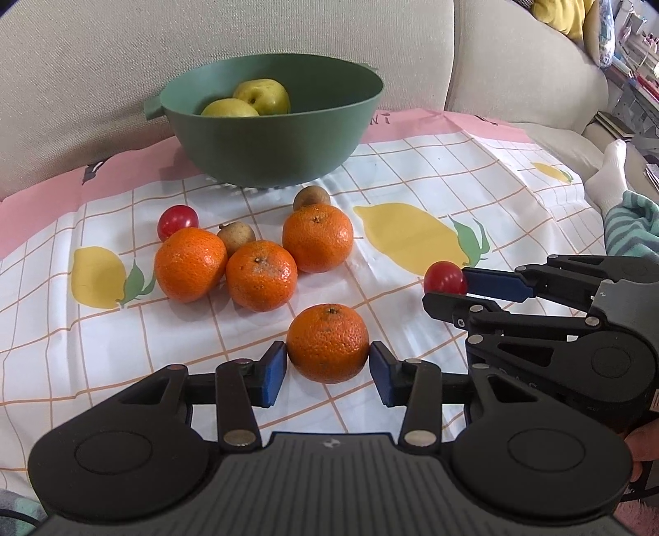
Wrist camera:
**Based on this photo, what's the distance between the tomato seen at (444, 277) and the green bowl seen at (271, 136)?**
Approximately 143 mm.

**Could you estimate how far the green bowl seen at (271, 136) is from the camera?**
Approximately 178 mm.

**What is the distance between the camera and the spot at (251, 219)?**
Approximately 231 mm.

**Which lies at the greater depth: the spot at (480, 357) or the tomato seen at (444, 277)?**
The tomato seen at (444, 277).

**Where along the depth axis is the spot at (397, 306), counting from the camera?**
Approximately 209 mm.

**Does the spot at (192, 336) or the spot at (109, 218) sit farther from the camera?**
The spot at (109, 218).

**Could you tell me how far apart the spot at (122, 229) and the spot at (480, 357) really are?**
Approximately 259 mm.

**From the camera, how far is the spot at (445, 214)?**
Approximately 269 mm.

